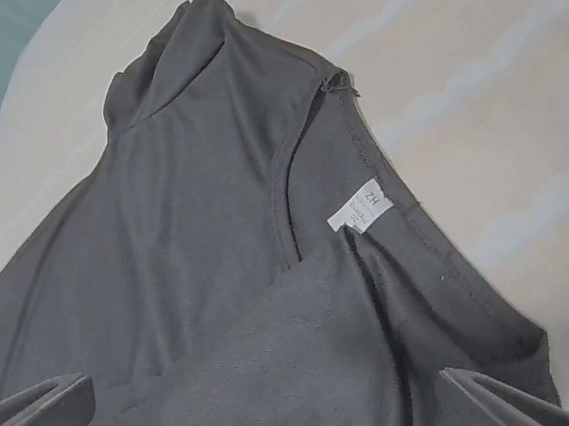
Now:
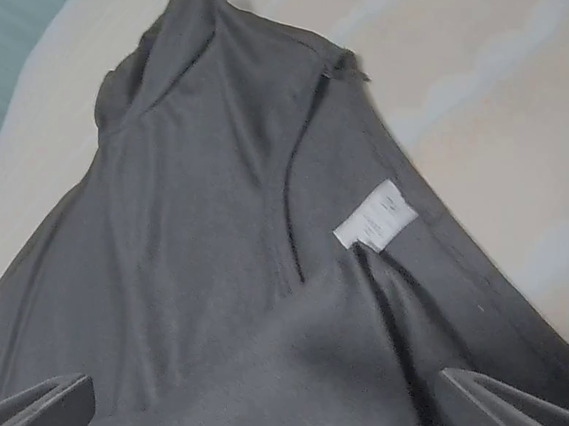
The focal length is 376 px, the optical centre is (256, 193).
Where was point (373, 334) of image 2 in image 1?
[359, 297]
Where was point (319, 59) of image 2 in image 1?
[317, 75]
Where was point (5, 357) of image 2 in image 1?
[11, 341]
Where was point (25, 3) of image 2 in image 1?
out of view
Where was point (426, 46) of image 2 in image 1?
[407, 68]
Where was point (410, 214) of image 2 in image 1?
[387, 205]
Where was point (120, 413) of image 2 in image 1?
[134, 380]
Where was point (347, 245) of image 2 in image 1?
[336, 229]
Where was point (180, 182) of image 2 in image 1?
[190, 176]
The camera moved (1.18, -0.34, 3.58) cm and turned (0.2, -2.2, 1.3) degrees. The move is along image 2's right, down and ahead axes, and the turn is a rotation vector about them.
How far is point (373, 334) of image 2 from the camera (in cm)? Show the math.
Match in image 1: (359, 297)
Lens distortion: too large to triangulate
Depth ~ 13.1 cm
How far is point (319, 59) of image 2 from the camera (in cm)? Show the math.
Match in image 1: (317, 75)
Lens distortion: small
Without the rotation = (317, 75) rotated by (-0.2, 2.2, -1.3) degrees = (329, 74)
Disparity in y = 74 - 59 = 15 px
Pixels from centre = 74 - 193 = -119 px
Depth = (focal length * move down - pixels from centre * move ahead) / disparity = (376 * (-0.34) - (-119) * 3.58) / 15 = (-127.84 - (-426.02)) / 15 = 298.18 / 15 = 19.9 cm
